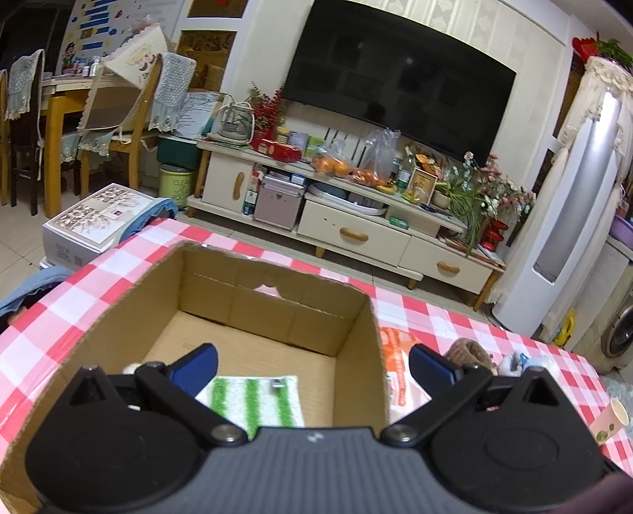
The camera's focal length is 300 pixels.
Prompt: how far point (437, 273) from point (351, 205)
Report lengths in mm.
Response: Best guess: 546 mm.

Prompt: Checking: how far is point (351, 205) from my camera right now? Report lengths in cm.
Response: The depth is 133.9 cm.

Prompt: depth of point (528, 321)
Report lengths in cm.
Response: The camera is 129.5 cm from point (528, 321).

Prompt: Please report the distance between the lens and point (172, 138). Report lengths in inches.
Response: Close to 51.4 in.

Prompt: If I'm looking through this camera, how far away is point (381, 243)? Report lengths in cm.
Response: It's 136.6 cm away.

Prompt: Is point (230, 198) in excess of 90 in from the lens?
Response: Nope

